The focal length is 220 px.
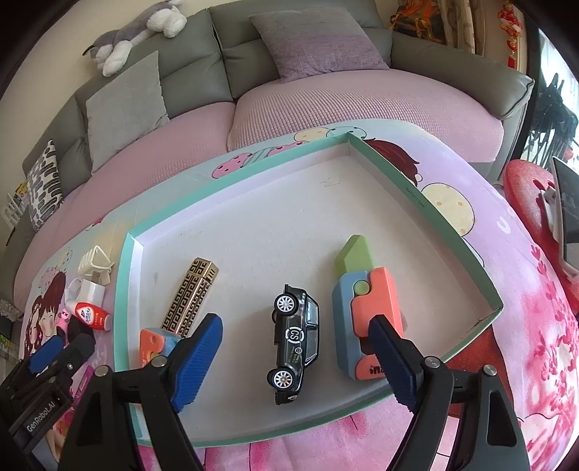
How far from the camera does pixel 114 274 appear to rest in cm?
22.8

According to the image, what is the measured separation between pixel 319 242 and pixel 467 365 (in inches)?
6.07

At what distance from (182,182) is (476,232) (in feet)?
1.247

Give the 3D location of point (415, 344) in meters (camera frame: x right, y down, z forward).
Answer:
(0.082, 0.059, 0.124)

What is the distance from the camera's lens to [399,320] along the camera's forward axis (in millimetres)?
120

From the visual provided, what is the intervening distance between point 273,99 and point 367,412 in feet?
1.931

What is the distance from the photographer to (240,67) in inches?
23.71

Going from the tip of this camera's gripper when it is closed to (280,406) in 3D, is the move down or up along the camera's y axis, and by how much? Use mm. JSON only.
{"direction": "down", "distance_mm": 63}

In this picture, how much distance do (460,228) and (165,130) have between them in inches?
30.08

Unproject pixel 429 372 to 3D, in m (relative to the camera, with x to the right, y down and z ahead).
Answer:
(0.051, 0.044, 0.064)

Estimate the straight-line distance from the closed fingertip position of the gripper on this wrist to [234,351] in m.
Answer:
0.059

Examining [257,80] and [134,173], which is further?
[257,80]

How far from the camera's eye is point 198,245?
213mm

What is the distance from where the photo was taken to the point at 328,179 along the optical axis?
0.728 feet

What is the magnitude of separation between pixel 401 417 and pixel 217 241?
8.40 inches

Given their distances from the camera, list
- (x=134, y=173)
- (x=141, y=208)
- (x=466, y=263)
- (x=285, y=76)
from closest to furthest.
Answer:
(x=466, y=263)
(x=141, y=208)
(x=134, y=173)
(x=285, y=76)

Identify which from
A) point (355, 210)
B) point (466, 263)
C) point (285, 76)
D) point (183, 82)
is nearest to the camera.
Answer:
point (466, 263)

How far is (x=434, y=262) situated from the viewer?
0.491 ft

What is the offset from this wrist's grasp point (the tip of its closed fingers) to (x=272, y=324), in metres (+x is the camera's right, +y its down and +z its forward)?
(-0.016, 0.013, 0.025)

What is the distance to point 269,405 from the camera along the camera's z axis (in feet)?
0.407

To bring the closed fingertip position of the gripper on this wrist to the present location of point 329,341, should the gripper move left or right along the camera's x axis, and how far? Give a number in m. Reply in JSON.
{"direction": "right", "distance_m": 0.023}

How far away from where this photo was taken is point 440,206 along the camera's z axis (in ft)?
0.564

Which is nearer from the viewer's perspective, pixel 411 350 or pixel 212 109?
pixel 411 350

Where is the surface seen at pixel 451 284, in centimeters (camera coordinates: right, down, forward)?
(12.0, 2.2, 13.7)

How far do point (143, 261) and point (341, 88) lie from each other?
1.760ft

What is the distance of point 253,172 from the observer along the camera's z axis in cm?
22.4

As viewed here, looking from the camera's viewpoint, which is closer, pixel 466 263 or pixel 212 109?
pixel 466 263
